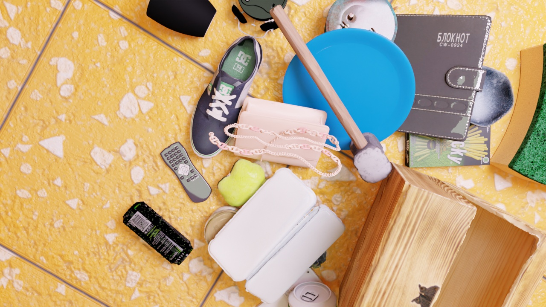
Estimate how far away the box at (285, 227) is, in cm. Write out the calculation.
Opposite edges: (314, 193), (231, 278)
Actual span ≈ 21.1 cm
Span in pixels = √((314 − 231)² + (278 − 193)²) = 119 px
Focal length ≈ 390 px
Distance = focal length × actual span / span in pixels = 390 × 21.1 / 119 = 69.2 cm
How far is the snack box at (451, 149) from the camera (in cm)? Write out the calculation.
Opposite edges: (405, 148), (489, 144)
Actual span ≈ 15.7 cm
Span in pixels = √((489 − 405)² + (148 − 144)²) = 84 px
Distance = focal length × actual span / span in pixels = 390 × 15.7 / 84 = 72.9 cm
